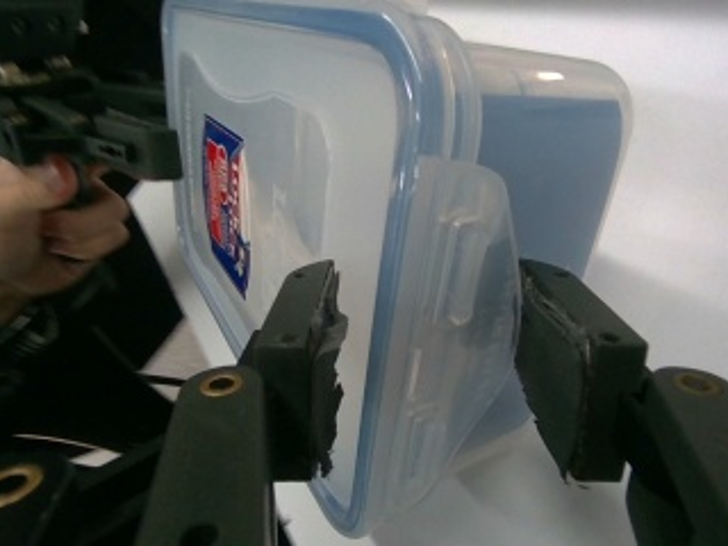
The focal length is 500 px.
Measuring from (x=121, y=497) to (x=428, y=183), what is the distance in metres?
0.06

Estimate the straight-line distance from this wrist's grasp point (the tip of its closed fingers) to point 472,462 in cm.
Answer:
8.2

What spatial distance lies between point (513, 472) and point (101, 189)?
0.895ft

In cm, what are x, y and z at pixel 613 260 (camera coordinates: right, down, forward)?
(8.6, -0.4, 16.6)

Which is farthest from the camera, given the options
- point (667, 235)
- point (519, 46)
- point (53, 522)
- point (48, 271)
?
point (48, 271)

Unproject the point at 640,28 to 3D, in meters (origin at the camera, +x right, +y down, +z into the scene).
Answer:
(0.117, -0.103, 0.202)

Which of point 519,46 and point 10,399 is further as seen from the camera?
point 10,399

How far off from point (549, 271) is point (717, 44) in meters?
0.15

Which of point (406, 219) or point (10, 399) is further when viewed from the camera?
point (10, 399)

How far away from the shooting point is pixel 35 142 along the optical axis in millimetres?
224

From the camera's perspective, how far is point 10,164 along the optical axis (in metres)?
0.26

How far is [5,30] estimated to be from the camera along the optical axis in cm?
24.2

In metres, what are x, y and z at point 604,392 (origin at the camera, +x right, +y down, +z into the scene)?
(0.035, 0.018, 0.071)

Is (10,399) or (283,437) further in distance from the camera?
(10,399)

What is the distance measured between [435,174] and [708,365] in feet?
0.36

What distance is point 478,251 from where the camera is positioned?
0.09 metres

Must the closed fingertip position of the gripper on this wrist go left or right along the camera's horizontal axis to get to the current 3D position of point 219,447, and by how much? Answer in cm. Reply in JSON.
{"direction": "left", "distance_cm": 3.0}

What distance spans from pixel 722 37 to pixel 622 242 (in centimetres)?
8.9

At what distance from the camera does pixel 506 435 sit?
161mm

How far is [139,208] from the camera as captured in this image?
0.46 metres

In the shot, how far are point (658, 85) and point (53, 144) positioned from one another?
0.839ft

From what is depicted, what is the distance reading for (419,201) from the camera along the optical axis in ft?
0.26

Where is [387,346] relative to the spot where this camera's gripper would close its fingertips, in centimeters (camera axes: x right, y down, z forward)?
(-0.9, 0.7, -2.4)

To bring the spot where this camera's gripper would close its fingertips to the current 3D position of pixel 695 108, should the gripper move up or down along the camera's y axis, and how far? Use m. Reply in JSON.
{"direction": "up", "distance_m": 0.066}

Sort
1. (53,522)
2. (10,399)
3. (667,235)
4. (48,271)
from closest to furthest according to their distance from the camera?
1. (53,522)
2. (667,235)
3. (48,271)
4. (10,399)

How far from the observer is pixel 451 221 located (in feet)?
0.27

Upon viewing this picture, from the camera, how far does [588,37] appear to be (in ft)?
0.72
